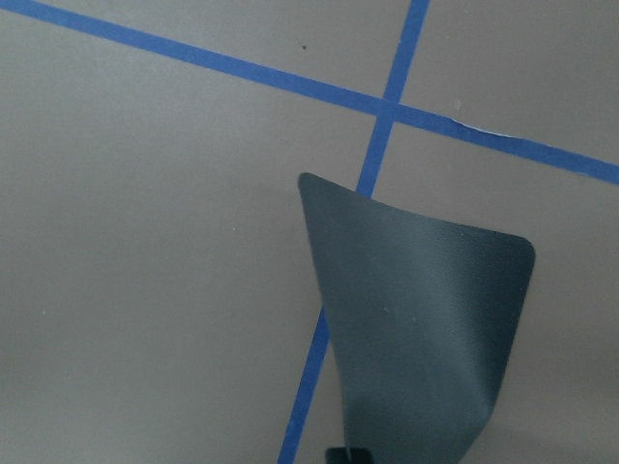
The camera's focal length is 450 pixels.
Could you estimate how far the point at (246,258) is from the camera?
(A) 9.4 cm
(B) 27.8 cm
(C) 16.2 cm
(B)
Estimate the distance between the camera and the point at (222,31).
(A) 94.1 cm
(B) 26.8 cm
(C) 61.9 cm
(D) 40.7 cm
(B)
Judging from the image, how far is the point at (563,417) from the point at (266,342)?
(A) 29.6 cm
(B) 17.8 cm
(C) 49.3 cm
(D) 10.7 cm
(B)
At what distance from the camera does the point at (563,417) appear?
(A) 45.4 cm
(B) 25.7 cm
(B)
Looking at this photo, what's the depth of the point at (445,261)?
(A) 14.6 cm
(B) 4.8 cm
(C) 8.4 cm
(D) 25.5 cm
(D)
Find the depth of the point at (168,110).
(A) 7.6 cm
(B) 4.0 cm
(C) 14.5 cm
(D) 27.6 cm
(D)
